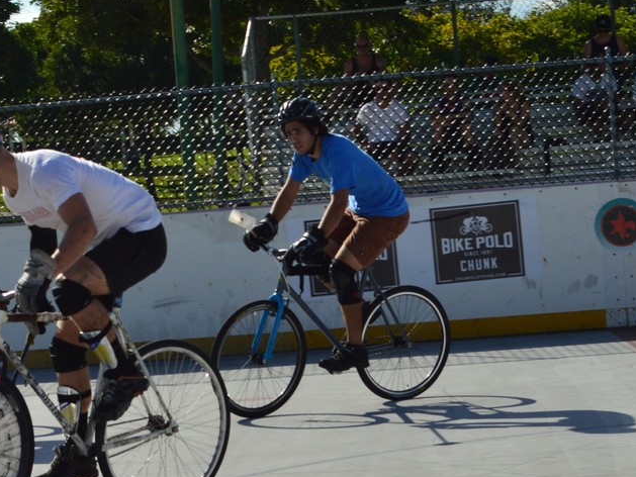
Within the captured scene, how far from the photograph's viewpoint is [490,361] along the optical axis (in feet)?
37.4

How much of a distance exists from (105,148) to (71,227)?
6.91 metres

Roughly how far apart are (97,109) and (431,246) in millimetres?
3230

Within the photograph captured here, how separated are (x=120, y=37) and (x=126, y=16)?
35.1 inches

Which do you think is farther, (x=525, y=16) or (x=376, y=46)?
(x=376, y=46)

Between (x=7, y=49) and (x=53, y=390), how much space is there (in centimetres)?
6102

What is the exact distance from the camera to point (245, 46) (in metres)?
16.3

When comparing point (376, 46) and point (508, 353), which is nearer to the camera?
point (508, 353)

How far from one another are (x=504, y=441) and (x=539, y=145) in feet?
19.4

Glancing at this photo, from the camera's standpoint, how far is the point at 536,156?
524 inches

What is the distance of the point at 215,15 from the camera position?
18694 mm

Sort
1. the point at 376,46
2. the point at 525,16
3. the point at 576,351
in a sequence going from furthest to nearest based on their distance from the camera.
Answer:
the point at 376,46 > the point at 525,16 > the point at 576,351

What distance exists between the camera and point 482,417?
8859mm

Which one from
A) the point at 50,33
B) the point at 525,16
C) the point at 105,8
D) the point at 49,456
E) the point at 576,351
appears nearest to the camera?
the point at 49,456

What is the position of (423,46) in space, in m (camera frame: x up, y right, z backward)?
(2.62, 1.44, -19.78)

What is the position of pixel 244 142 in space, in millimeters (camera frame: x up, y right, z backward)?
(857, -663, -12833)

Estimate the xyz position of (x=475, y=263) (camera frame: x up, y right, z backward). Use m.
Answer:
(-0.22, 1.40, -12.76)

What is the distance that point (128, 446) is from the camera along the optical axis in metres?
6.48

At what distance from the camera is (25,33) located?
71744 mm

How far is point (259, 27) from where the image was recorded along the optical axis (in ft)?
57.1

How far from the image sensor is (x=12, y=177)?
6.14 metres

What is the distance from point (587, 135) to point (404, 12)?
21.3 ft
